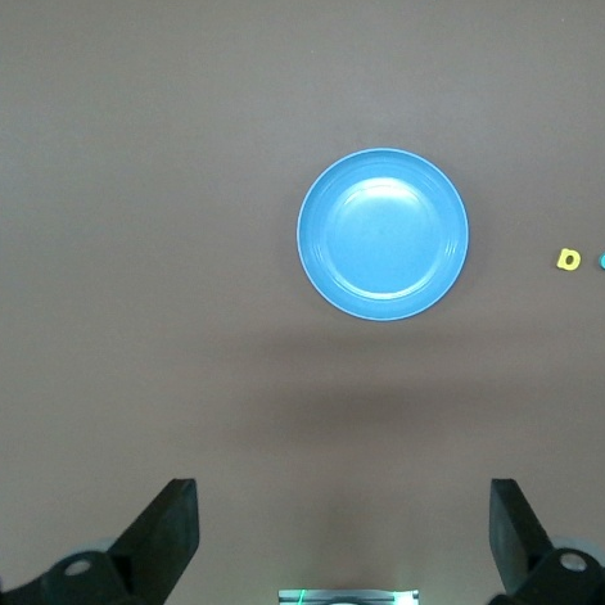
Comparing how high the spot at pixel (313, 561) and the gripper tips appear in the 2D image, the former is lower.
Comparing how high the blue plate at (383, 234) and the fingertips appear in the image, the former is higher.
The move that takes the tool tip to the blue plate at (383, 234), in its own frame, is 0.018 metres right, 0.105 metres up and 0.435 metres forward.
